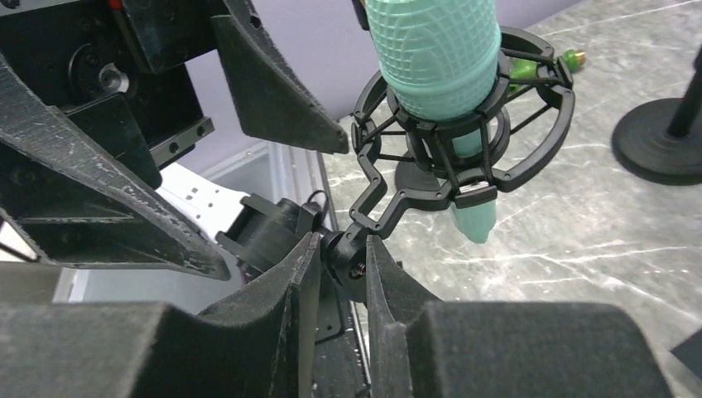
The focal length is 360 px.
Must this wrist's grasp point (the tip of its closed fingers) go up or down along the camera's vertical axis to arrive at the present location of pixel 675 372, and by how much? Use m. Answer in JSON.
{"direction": "down", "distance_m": 0.128}

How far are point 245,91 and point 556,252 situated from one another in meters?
0.351

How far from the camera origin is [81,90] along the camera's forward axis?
154 millimetres

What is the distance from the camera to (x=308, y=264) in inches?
4.24

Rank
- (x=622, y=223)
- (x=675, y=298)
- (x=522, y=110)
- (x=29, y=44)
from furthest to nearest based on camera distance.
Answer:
(x=522, y=110) > (x=622, y=223) > (x=675, y=298) > (x=29, y=44)

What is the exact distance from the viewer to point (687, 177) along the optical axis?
35.9 cm

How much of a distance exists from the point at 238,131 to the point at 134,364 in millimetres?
671

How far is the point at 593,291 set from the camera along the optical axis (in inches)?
13.79

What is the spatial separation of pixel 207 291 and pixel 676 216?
0.591 meters

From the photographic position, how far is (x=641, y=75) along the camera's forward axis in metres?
0.448

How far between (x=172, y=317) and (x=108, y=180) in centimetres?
10.9

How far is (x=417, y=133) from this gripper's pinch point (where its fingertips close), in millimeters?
57

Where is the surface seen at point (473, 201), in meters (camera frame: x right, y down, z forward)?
(0.049, 0.002, 0.153)

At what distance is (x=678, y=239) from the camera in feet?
1.133

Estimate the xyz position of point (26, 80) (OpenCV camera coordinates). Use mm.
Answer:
(-129, -46, 139)

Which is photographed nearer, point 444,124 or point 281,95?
point 444,124

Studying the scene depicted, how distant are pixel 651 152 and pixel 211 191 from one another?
0.483 meters

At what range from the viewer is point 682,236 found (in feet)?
1.132

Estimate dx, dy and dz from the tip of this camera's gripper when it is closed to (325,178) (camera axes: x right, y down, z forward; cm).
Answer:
(-4.4, -4.8, 42.1)

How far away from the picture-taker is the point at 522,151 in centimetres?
45.8

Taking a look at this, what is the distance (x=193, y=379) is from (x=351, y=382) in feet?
0.043

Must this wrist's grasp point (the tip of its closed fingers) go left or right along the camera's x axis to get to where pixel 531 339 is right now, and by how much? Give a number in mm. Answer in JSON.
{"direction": "right", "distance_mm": 21}

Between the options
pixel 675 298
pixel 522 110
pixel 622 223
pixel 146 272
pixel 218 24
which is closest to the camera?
pixel 218 24

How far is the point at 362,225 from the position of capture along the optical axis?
0.491ft

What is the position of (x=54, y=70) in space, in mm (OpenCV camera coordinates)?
(-124, -52, 146)

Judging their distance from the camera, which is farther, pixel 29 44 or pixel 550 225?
pixel 550 225

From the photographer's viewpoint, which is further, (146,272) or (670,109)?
(146,272)
